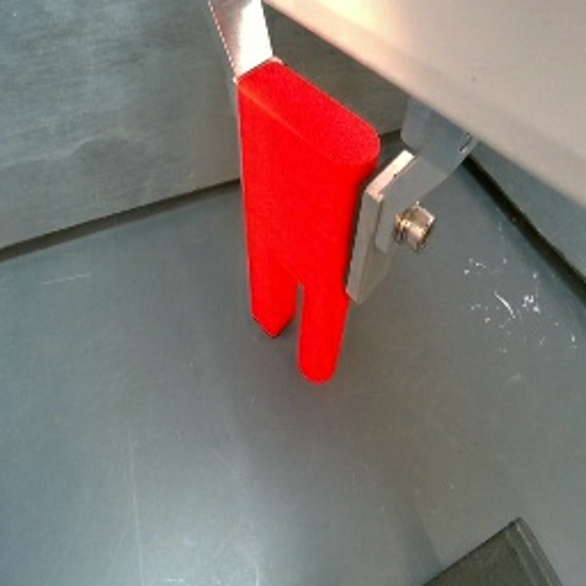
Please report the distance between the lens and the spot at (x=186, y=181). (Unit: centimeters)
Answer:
around 24.5 centimeters
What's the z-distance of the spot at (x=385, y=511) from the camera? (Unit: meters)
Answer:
around 0.151 meters
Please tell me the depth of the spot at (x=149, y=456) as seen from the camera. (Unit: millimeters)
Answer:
around 165 millimeters
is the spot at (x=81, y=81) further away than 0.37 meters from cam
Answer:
no
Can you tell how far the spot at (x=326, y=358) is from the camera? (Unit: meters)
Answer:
around 0.166 meters
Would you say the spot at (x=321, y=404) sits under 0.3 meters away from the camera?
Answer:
yes
